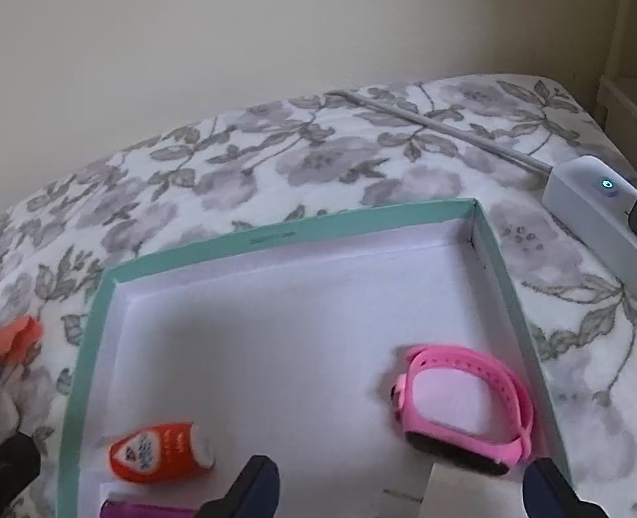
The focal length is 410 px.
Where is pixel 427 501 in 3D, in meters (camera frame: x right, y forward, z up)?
(0.035, 0.116, -0.081)

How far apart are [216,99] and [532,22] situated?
1.120ft

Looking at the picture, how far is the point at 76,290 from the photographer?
0.281 m

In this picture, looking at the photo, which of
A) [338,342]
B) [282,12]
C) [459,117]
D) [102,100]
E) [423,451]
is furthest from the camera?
[102,100]

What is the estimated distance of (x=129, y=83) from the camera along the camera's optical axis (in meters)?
0.387

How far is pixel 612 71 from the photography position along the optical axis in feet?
1.150

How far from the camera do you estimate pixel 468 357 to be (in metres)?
0.165

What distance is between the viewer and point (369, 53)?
1.255ft

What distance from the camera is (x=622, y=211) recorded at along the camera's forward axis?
18.8 centimetres

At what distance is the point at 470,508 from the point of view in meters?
0.110

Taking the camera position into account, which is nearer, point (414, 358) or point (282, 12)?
point (414, 358)

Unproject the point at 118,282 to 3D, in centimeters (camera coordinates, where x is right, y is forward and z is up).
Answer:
(-13.1, 24.3, -0.8)

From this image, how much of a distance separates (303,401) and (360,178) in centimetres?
16.5

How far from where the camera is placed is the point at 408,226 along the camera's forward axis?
0.222 m

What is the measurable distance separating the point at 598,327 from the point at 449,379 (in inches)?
3.51

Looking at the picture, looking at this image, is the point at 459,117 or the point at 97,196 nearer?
the point at 459,117

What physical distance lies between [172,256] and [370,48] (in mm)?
290
